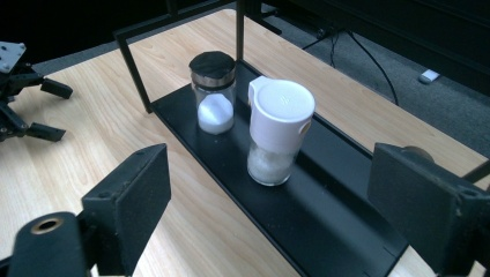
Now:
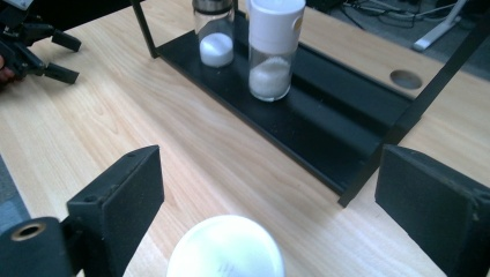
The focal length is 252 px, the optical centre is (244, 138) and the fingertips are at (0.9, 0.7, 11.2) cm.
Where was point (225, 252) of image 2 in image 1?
out of view
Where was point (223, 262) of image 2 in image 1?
out of view
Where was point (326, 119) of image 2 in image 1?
[329, 212]
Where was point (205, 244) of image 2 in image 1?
out of view
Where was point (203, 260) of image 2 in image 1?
out of view
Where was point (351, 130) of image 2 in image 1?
[357, 230]
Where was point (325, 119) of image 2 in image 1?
[327, 212]
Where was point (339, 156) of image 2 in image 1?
[341, 265]
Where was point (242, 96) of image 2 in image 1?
[239, 174]
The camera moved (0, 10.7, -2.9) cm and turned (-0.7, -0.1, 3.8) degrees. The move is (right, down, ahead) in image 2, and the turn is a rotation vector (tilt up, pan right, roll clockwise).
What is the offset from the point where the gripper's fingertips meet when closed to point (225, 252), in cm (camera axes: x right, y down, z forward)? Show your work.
Match in image 1: out of view, so can't triangulate
Estimated depth ~ 13.1 cm
Right of the camera = (x - centre x) * depth / focal length = (225 - 244) * 13.1 / 252 = -1.0 cm
Down from the camera = (y - centre y) * depth / focal length = (252 - 138) * 13.1 / 252 = 5.9 cm
From the fingertips = (right, down, depth) - fingertips = (-1.0, 5.9, 13.1) - (0.9, 0.7, 11.2) = (-1.9, 5.2, 1.9) cm
Between the fingers? no
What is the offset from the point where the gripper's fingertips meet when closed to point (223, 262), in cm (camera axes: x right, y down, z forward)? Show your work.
Match in image 1: out of view, so can't triangulate
Estimated depth ~ 12.9 cm
Right of the camera = (x - centre x) * depth / focal length = (223 - 244) * 12.9 / 252 = -1.1 cm
Down from the camera = (y - centre y) * depth / focal length = (262 - 138) * 12.9 / 252 = 6.3 cm
From the fingertips = (right, down, depth) - fingertips = (-1.1, 6.3, 12.9) - (0.9, 0.7, 11.2) = (-2.0, 5.6, 1.7) cm
Between the fingers? no
